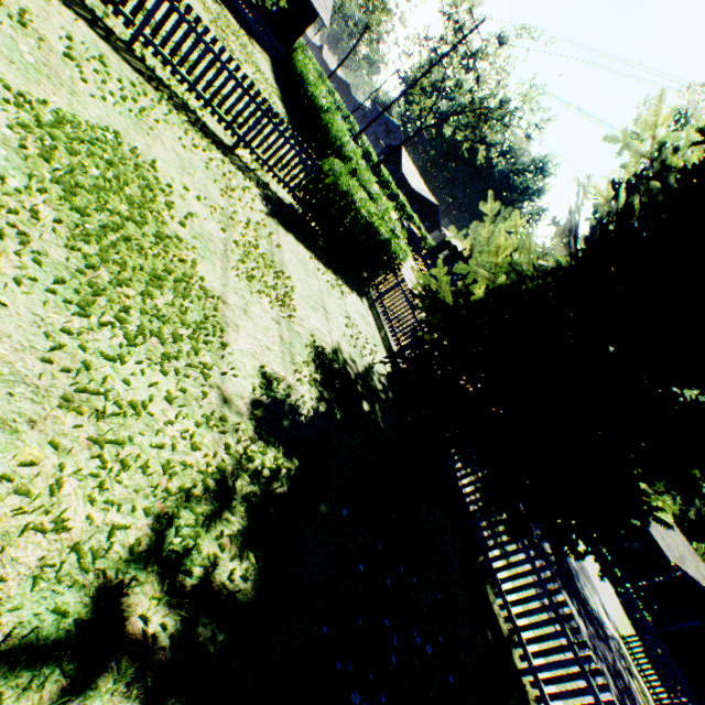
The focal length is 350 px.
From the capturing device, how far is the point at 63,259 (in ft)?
10.6

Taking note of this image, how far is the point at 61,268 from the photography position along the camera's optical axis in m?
3.17

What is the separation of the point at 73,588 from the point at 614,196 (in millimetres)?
8643

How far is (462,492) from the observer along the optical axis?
8180mm

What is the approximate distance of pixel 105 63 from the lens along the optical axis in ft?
18.6

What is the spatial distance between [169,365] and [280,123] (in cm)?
760

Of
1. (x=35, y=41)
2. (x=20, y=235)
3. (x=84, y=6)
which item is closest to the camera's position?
(x=20, y=235)

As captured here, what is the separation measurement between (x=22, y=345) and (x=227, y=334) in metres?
2.20

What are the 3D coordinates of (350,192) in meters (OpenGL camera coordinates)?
(-0.05, 4.44, -9.77)

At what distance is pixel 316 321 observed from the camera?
7.30 m

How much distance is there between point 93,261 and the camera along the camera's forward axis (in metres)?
3.44

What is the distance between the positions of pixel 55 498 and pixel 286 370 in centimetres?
328

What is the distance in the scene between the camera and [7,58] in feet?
13.1

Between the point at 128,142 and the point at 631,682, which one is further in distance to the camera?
the point at 631,682

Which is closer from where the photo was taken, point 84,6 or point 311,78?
point 84,6

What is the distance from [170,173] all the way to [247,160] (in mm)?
4074

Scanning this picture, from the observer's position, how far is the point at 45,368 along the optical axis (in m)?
2.63

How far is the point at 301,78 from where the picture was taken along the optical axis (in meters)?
23.0

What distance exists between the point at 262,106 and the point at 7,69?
535cm

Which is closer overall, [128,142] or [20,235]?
[20,235]

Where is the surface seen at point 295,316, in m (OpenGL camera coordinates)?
(-1.04, 0.66, -6.47)

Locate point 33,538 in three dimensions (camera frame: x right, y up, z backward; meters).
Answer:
(-1.89, -1.10, -2.09)

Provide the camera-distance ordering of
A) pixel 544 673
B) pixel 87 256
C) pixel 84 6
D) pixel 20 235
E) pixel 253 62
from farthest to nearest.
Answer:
pixel 253 62
pixel 544 673
pixel 84 6
pixel 87 256
pixel 20 235
